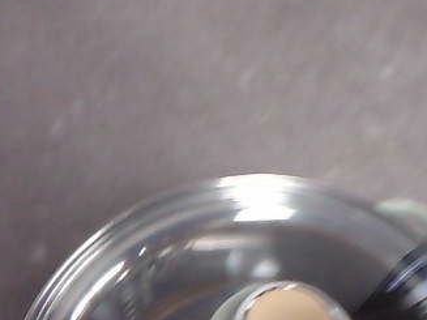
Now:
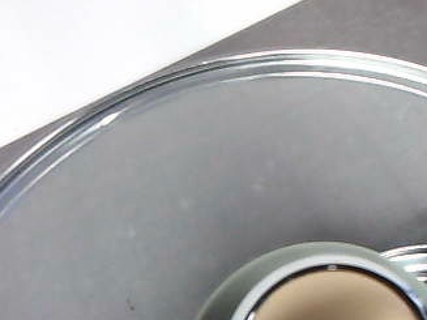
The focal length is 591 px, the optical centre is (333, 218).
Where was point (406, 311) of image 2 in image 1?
moved
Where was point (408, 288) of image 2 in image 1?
moved
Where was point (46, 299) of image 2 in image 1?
out of view
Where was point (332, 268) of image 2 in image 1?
moved
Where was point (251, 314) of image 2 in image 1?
moved
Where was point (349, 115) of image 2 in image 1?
[180, 74]
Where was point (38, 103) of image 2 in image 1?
out of view
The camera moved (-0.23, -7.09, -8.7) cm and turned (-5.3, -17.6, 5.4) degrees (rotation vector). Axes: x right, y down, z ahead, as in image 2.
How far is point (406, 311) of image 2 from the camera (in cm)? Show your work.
Same point in image 1: it moved, so can't triangulate
Depth by eye ≈ 11.3 cm
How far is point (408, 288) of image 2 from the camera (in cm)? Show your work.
Same point in image 1: it moved, so can't triangulate
Depth by eye ≈ 11.7 cm
